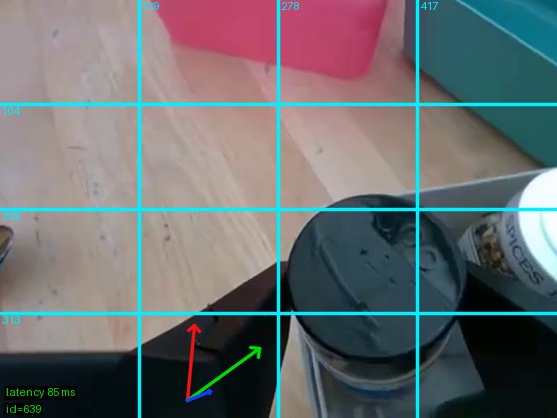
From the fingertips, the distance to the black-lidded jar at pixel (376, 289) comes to 0.022 meters.
